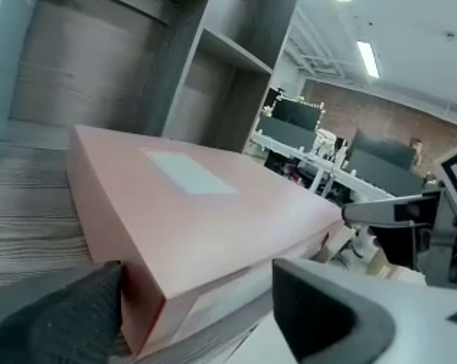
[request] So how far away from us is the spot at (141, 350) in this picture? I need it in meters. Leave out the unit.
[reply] 0.093
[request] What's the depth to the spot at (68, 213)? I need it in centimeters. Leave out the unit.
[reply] 16.4
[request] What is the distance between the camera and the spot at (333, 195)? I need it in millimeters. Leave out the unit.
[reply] 2776
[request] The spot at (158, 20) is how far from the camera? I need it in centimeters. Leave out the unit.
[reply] 37.7
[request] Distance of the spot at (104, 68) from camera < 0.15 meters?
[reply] No
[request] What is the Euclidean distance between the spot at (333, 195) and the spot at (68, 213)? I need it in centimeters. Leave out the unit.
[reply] 302.6
